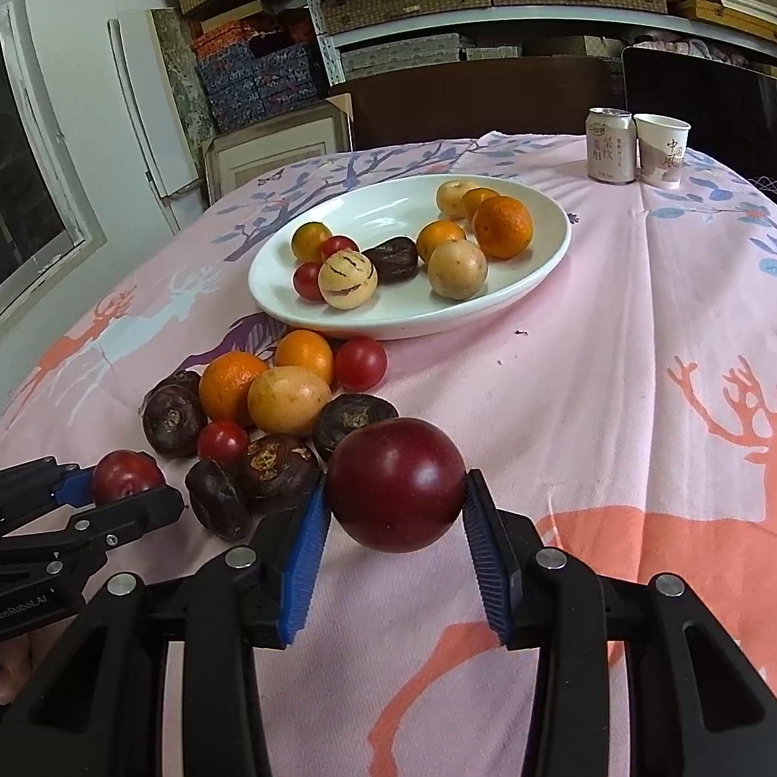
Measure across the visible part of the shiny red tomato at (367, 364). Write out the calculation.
True span ≈ 3.0 cm
Opposite edges: (334, 364), (387, 364)
Apparent span = 387 - 334 = 53 px
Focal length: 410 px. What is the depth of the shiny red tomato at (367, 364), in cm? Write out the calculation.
Depth = focal length × true span / apparent span = 410 × 3.0 / 53 = 23.2 cm
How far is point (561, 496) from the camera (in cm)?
15.9
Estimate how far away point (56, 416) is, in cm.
27.9
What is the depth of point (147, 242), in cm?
126.9
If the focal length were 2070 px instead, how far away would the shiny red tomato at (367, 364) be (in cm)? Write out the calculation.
Depth = focal length × true span / apparent span = 2070 × 3.0 / 53 = 117.2 cm
